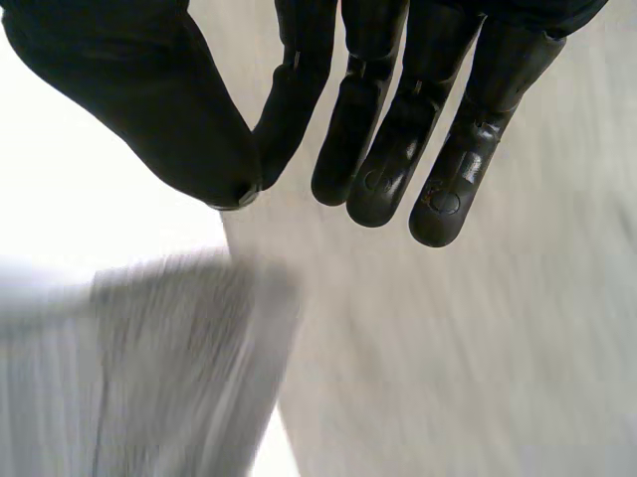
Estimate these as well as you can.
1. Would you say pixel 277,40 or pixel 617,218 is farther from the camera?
pixel 277,40
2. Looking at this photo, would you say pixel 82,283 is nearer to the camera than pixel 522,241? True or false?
true
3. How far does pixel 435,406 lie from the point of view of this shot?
57.6 cm
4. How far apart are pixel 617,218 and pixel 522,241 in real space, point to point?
12.6 cm
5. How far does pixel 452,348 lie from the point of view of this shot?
57.5 cm
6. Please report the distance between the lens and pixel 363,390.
60.1 cm
